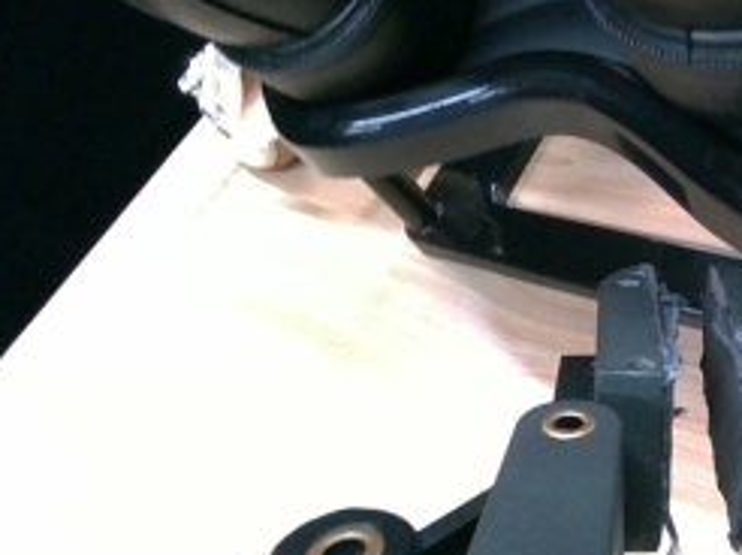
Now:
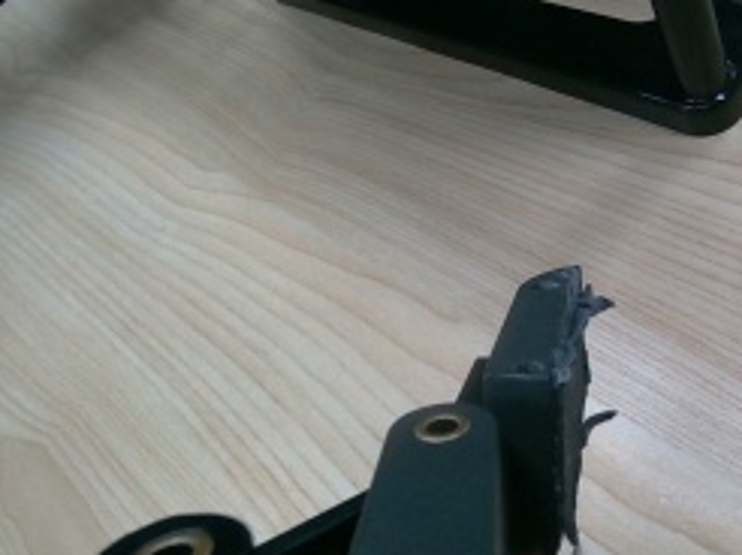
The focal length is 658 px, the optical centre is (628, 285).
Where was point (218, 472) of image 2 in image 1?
out of view
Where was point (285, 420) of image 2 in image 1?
out of view
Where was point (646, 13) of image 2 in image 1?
out of view
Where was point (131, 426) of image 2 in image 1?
out of view
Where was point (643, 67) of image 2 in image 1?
out of view
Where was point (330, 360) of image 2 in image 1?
out of view
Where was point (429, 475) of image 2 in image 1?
on the gripper
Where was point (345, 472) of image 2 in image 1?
out of view
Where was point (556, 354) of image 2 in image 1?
on the gripper
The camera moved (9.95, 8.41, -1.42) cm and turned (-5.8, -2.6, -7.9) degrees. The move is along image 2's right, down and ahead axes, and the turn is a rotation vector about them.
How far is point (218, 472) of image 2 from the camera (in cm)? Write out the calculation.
Match in image 1: out of view, so can't triangulate
Depth ≈ 21.1 cm
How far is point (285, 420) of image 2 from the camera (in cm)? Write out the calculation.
Match in image 1: out of view, so can't triangulate
Depth ≈ 21.2 cm
